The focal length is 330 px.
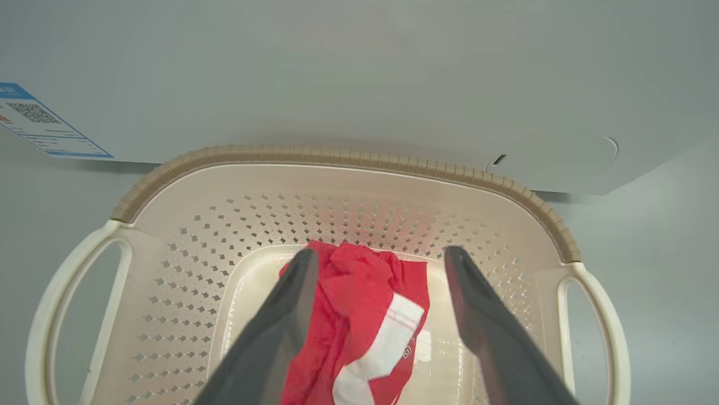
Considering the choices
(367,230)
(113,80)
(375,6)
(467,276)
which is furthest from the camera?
(367,230)

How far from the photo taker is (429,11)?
15.6 cm

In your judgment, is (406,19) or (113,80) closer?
(406,19)

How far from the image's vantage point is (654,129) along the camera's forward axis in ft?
0.74

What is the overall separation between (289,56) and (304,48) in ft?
0.04

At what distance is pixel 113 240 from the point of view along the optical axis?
0.606ft

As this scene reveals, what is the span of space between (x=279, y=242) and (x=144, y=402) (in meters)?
0.15

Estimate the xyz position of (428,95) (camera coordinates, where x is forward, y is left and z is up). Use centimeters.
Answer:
(21.2, -4.5, 6.8)

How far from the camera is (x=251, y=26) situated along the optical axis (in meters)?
0.17

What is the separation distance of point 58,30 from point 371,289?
9.48 inches

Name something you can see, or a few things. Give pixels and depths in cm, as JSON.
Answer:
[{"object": "blue label", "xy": [25, 119], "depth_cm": 26.1}, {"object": "clothes", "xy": [363, 312], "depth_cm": 22.5}, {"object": "cream basket", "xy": [350, 157], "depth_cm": 21.1}]

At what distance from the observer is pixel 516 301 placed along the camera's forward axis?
23.5cm

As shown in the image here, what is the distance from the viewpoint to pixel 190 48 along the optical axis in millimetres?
188

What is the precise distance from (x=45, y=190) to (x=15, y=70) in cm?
18.4

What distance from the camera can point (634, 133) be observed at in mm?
234

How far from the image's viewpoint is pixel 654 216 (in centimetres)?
36.9

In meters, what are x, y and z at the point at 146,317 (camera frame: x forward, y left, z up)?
(0.216, 0.141, -0.077)
